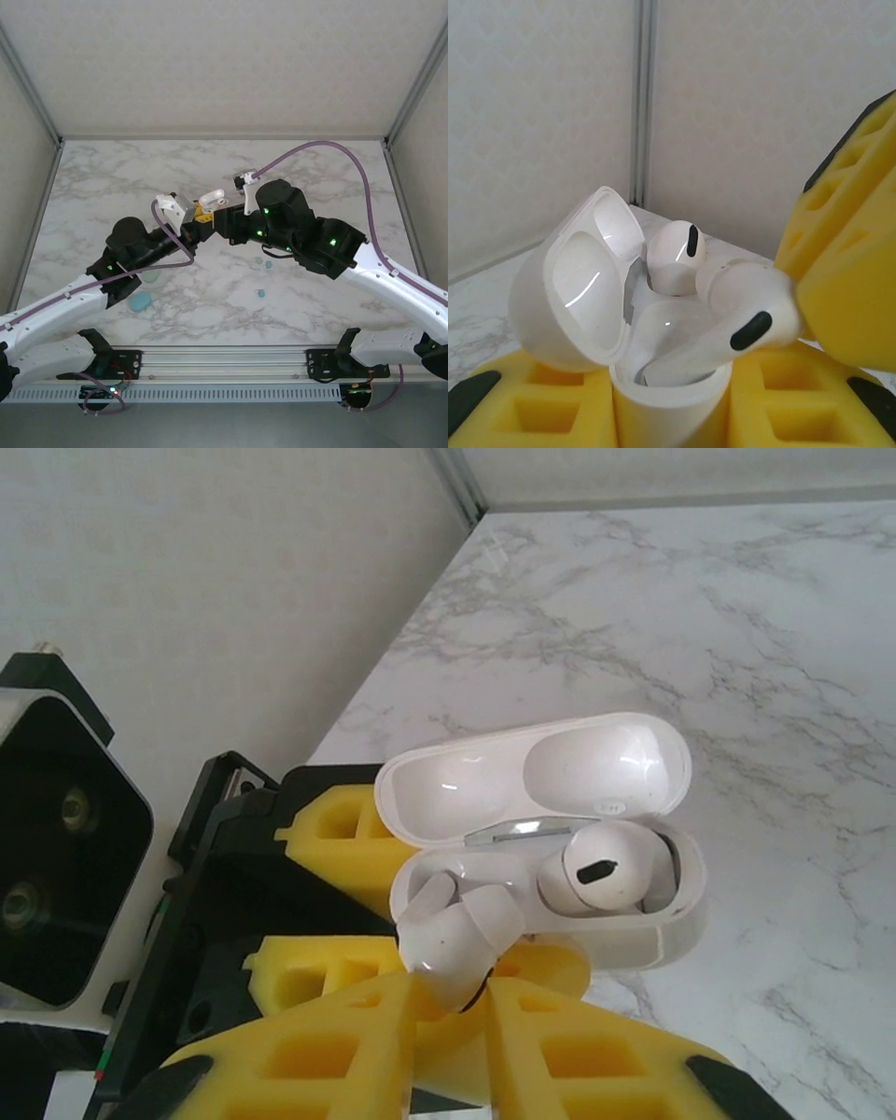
How much does the wrist need to advance for the fingertips to be even with the charging case @ (x=658, y=931) (centimeters)? Reply in plain English. -> Only counting the approach direction, the charging case @ (x=658, y=931) is forward of the fingertip plane by 0.5 centimetres.
I need the offset from my fingertips to the white earbud @ (x=451, y=941) along my own left/right, up/down and forward/back axes. I need it in centimeters. Reply in plain English. -> In gripper coordinates, the offset from the fingertips to the white earbud @ (x=451, y=941) is 0.0 centimetres right, 1.2 centimetres up and 0.1 centimetres forward.
You're trying to reach the charging case @ (x=658, y=931). Move left or right? Reply in plain English. -> Horizontally, the charging case @ (x=658, y=931) is offset from the gripper to the right.
